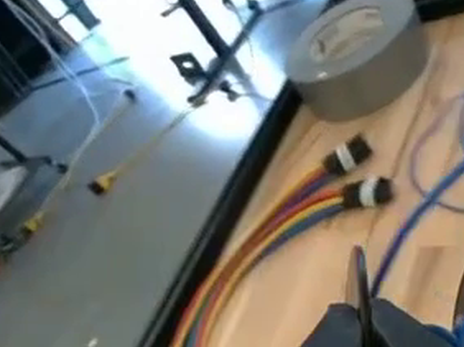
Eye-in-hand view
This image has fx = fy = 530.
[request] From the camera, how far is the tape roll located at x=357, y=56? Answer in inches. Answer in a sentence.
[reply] The distance between the lens and the tape roll located at x=357, y=56 is 18.6in.
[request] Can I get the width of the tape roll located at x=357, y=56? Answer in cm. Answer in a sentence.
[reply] The width of the tape roll located at x=357, y=56 is 12.3cm.
